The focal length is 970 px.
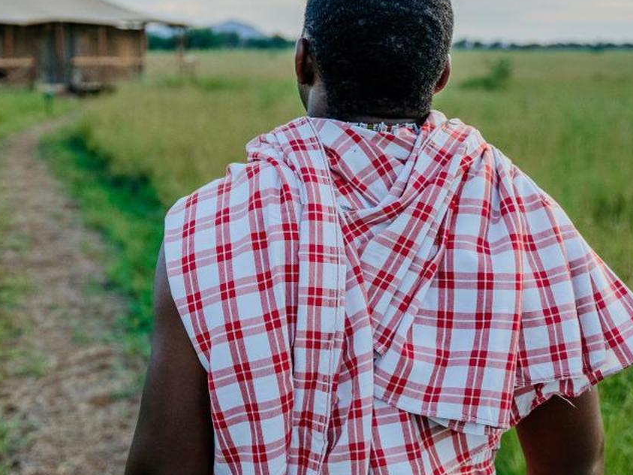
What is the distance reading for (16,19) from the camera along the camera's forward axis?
26.9 meters

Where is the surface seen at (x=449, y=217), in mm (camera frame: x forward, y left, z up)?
(1350, -173, 28)

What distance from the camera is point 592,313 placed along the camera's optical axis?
1.44 m

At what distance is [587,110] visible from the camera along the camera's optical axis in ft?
57.3

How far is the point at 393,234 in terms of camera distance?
1.29 metres

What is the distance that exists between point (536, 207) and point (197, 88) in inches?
871

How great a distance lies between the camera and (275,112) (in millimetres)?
15708

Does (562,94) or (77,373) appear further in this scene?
(562,94)

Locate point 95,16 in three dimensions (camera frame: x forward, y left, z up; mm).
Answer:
(29519, 6845, 6886)

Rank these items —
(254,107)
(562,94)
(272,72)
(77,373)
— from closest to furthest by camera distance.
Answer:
(77,373), (254,107), (562,94), (272,72)

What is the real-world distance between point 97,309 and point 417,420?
5305 millimetres

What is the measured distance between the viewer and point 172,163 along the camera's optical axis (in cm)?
1017

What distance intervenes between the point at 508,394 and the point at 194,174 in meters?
8.21

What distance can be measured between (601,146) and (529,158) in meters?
1.63

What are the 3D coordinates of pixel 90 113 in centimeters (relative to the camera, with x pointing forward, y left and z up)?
(1619, 383, 212)

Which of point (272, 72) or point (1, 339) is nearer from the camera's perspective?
point (1, 339)

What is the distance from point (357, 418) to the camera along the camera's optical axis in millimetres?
1288

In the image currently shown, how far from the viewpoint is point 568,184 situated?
8758 millimetres

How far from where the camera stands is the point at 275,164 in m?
1.30

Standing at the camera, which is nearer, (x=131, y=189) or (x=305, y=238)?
(x=305, y=238)

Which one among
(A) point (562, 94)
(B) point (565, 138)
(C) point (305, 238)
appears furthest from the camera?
(A) point (562, 94)

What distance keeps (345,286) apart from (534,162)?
30.0 ft

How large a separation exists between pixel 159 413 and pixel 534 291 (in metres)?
0.54
